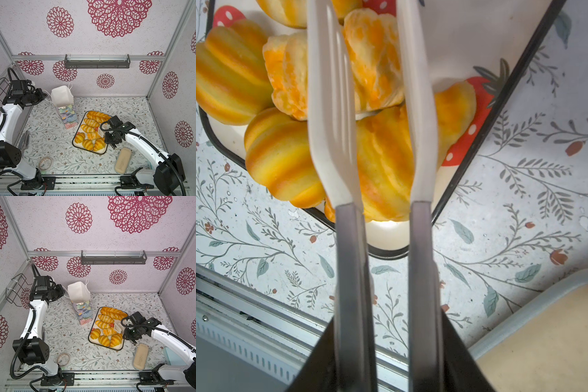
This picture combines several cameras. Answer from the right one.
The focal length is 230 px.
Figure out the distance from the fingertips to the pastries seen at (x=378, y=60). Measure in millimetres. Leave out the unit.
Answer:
137
